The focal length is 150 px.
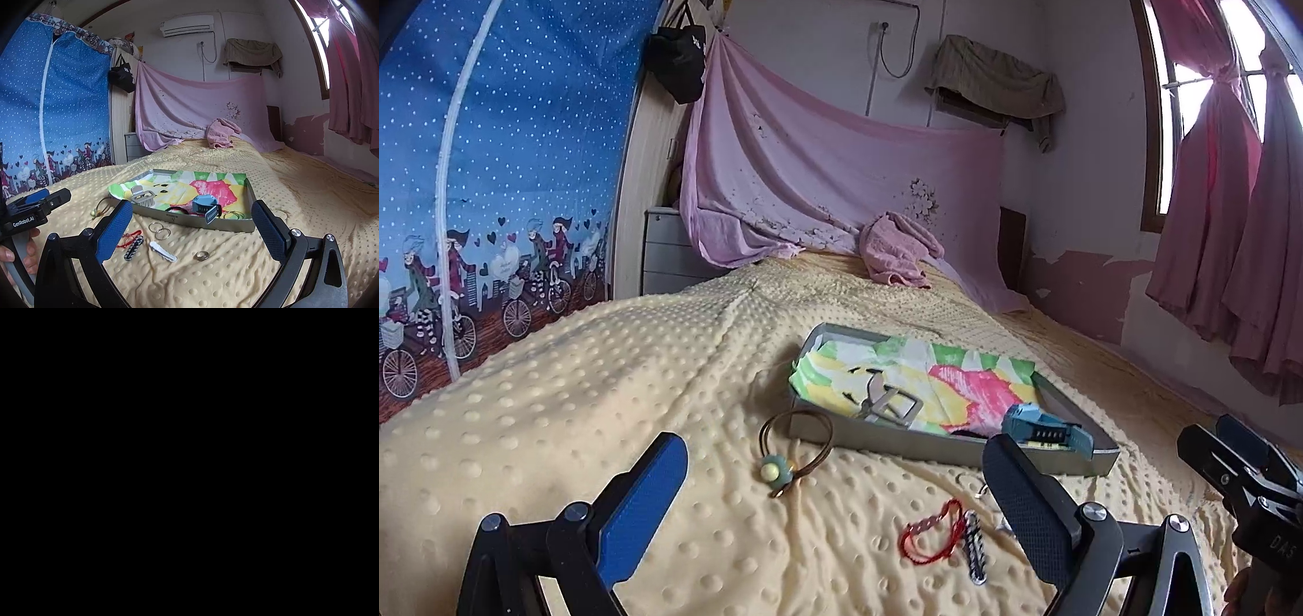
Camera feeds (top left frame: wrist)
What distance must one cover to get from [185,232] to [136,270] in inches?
4.64

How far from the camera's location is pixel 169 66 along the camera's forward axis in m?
1.73

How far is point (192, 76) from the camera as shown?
1.73 metres

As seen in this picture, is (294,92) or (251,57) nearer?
(294,92)

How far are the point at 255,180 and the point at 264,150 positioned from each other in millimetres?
992

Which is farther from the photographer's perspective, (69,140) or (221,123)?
(221,123)

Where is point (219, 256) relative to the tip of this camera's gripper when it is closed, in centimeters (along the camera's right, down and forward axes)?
(4.4, 11.2, 5.5)

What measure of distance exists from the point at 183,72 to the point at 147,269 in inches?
81.25

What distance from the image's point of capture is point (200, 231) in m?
0.25

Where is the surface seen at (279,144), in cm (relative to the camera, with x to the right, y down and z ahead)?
(96.8, -16.3, 136.4)

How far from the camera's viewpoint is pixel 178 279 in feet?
0.47

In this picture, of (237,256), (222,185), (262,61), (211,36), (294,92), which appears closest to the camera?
(237,256)

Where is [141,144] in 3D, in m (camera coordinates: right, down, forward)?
(-0.536, -0.168, 1.531)

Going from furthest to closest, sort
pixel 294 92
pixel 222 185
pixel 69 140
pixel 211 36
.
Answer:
1. pixel 211 36
2. pixel 294 92
3. pixel 69 140
4. pixel 222 185

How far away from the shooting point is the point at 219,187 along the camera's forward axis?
44.0 centimetres

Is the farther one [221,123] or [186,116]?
[186,116]

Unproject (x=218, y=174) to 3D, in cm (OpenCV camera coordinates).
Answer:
(9.4, 5.2, 48.0)

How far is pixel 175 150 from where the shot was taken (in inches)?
44.65

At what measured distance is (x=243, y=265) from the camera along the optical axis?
0.16 meters

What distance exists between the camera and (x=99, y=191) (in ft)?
1.21

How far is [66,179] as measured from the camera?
39.7 centimetres

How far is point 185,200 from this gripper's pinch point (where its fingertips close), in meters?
0.25

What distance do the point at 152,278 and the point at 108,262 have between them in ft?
0.26

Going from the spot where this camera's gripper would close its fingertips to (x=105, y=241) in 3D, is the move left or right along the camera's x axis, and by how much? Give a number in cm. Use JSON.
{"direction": "left", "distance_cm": 4.8}

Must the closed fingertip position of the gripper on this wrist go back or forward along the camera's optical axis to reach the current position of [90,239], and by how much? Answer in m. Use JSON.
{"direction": "back", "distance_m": 0.075}

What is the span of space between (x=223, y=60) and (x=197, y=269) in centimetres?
212.6

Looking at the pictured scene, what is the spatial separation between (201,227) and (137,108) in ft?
5.43
